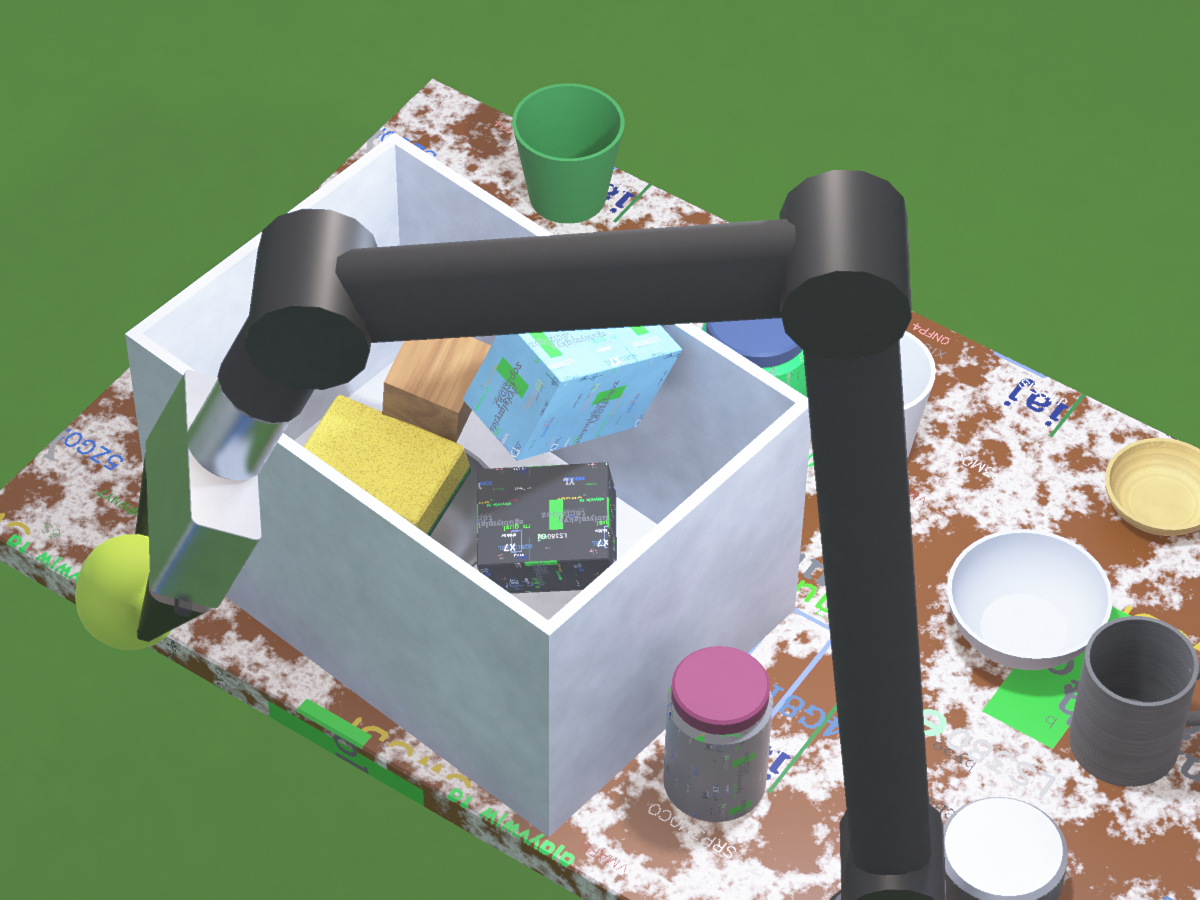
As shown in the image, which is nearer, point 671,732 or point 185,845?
point 671,732

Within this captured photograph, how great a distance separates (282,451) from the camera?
2.219 metres

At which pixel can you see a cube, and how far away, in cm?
[433,383], 236.4 cm

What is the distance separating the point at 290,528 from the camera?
7.470 ft

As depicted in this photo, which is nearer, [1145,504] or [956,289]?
[1145,504]

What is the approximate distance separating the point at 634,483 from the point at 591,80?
1424mm

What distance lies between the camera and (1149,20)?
387.7cm

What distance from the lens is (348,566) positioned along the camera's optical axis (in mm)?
2251

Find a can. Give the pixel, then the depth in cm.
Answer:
[1003, 852], 223.6 cm

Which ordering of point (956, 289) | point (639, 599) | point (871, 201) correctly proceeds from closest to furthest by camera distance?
point (871, 201), point (639, 599), point (956, 289)

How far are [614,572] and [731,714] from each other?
135mm

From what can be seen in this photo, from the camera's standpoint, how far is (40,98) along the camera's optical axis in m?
3.770

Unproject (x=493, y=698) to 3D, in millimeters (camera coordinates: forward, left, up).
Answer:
(2218, 69, -161)

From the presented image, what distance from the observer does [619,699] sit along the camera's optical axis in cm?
225.2

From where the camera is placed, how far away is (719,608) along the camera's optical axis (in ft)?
7.556

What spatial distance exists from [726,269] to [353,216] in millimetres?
726

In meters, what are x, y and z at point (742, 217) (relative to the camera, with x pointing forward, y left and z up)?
(3.663, -0.153, 0.249)

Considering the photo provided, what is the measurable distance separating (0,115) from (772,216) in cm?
85.6

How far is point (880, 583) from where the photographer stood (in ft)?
6.194
